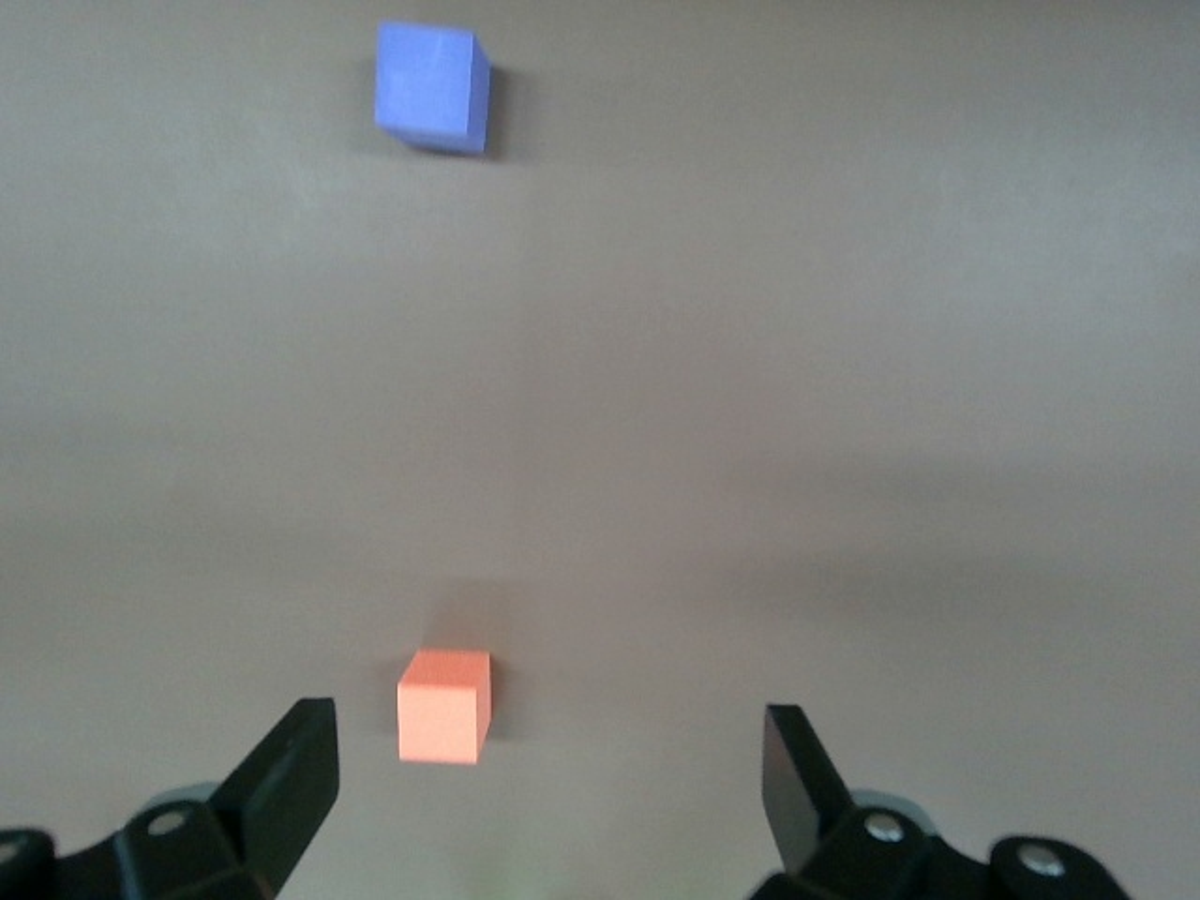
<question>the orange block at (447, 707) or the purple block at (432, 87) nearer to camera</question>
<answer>the purple block</answer>
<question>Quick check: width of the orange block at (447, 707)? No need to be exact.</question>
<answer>7 centimetres</answer>
